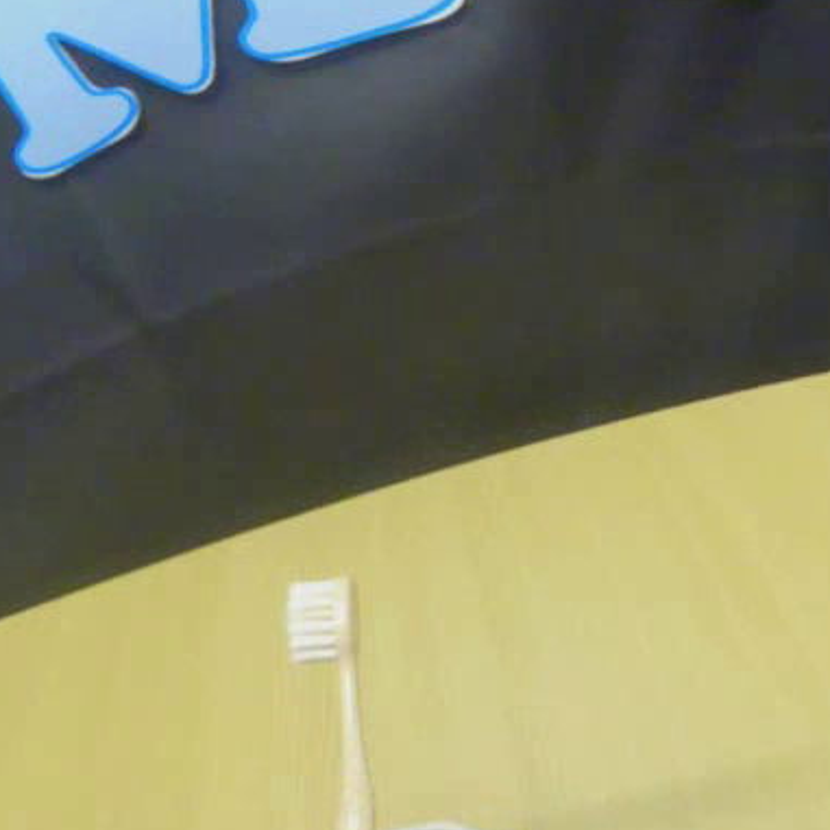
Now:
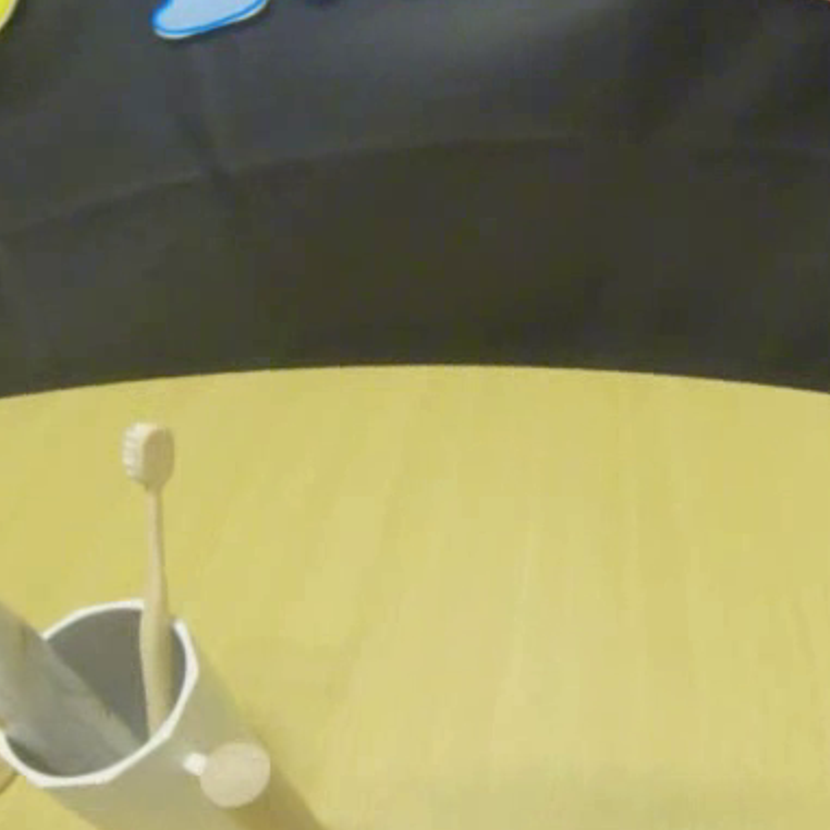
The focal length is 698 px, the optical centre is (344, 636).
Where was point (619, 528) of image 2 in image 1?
[716, 588]
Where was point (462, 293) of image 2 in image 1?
[440, 386]
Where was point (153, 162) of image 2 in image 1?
[74, 331]
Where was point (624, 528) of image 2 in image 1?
[720, 587]
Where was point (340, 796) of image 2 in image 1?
out of view
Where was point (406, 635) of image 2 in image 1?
[594, 760]
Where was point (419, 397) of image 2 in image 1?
[448, 505]
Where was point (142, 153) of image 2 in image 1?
[58, 324]
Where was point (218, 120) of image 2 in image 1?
[130, 270]
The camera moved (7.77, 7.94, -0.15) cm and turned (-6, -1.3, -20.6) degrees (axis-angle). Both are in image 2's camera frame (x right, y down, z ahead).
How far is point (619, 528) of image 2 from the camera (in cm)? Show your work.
Same point in image 1: (716, 588)
Lens distortion: too large to triangulate
Depth ≈ 36.4 cm
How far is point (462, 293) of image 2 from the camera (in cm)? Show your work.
Same point in image 1: (440, 386)
Lens distortion: too large to triangulate
Depth ≈ 49.8 cm
